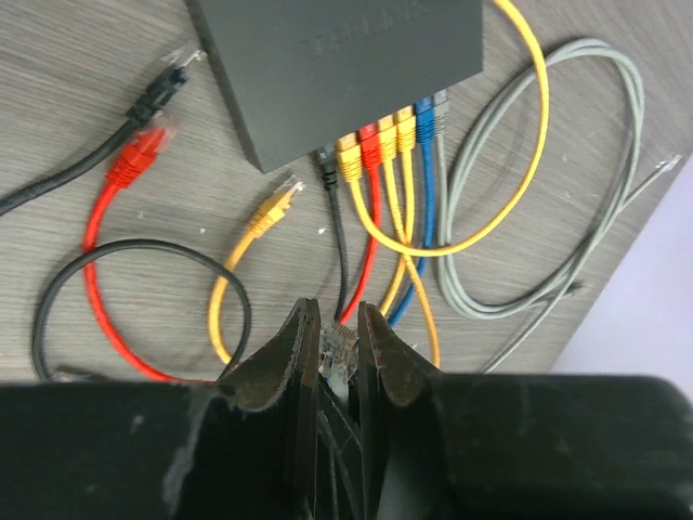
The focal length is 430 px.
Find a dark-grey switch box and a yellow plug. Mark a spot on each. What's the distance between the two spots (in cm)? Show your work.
Dark-grey switch box: pixel (309, 70), depth ~ 20.8 cm
Yellow plug: pixel (271, 211), depth ~ 24.7 cm
Gap in the image plane ~ 7.0 cm
Depth gap = 24.7 - 20.8 = 3.9 cm
Total distance = sqrt(gap in the image plane**2 + depth gap**2) = sqrt(7.0**2 + 3.9**2) = 8.0 cm
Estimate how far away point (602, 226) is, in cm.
49.4
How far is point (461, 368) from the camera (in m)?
0.495
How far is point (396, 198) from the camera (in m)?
0.313
